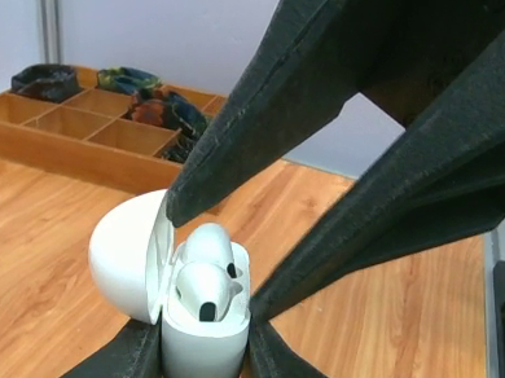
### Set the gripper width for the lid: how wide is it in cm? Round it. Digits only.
2

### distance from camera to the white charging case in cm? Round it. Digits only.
11

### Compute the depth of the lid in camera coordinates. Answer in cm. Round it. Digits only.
11

